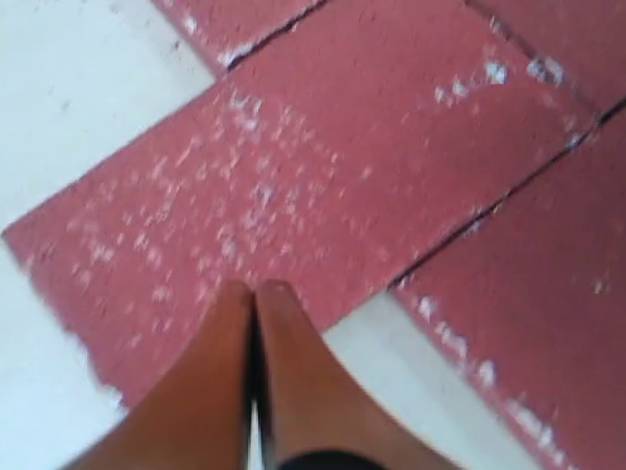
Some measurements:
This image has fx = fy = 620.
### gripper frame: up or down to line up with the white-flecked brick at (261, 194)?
down

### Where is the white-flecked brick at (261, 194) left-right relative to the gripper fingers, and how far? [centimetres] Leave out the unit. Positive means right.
0.5

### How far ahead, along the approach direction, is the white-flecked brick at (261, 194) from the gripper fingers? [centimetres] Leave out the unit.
14.2

